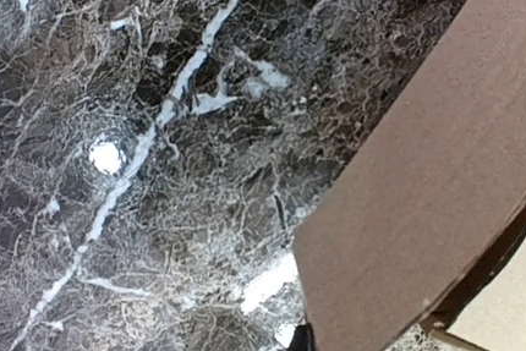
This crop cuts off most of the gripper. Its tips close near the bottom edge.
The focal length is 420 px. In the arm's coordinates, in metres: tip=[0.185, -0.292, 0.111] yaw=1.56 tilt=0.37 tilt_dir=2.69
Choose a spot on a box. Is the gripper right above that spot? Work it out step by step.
Box: pixel (486, 120)
Spot straight below the gripper: (289, 218)
Gap right in the image ~ 0.030 m
Gap up in the image ~ 0.053 m
Image right, in the arm's axes = (cos(yaw), sin(yaw)) = (cos(1.56), sin(1.56)) = (0.011, 1.000)
Image up, in the arm's axes = (-sin(yaw), cos(yaw)) = (-1.000, 0.011)
Move = gap right * image right + gap up * image up = 0.030 * (0.011, 1.000) + 0.053 * (-1.000, 0.011) = (-0.053, 0.031) m
New position = tip + move = (0.185, -0.292) + (-0.053, 0.031) = (0.132, -0.261) m
Length of the move = sqrt((-0.053)**2 + 0.031**2) = 0.061 m
Lined up (within 0.02 m)? 0.061 >= 0.02, so no
